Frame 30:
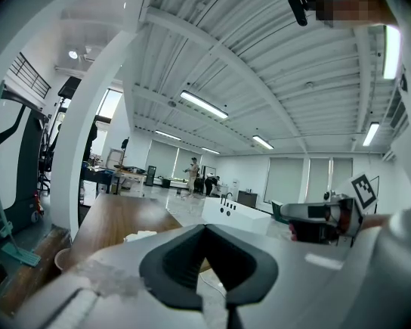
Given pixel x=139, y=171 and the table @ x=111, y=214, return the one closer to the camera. The table @ x=111, y=214
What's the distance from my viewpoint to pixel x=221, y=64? 1.5 m
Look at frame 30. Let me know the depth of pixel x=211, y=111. 2.5 m
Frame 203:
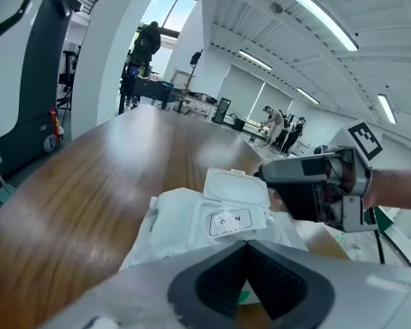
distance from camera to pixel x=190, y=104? 5.5 m
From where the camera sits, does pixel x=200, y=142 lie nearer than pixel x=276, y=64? Yes
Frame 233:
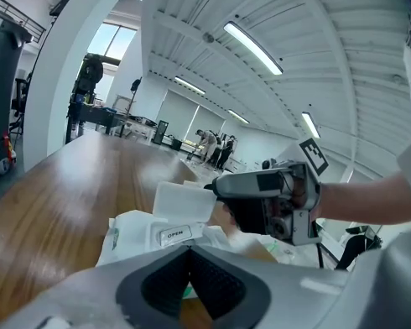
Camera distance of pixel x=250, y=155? 5.3 m
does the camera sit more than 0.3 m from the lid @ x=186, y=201 No
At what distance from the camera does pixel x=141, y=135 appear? 5.1 m
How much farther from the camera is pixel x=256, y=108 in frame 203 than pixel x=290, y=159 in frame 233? 5.0 m
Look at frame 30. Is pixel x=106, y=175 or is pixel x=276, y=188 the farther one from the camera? Pixel x=276, y=188
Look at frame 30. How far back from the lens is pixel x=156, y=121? 4.3 m
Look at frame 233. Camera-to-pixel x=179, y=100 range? 5.3 m
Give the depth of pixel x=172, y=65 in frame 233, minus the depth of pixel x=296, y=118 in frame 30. 1.3 m
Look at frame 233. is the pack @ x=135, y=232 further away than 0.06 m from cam Yes
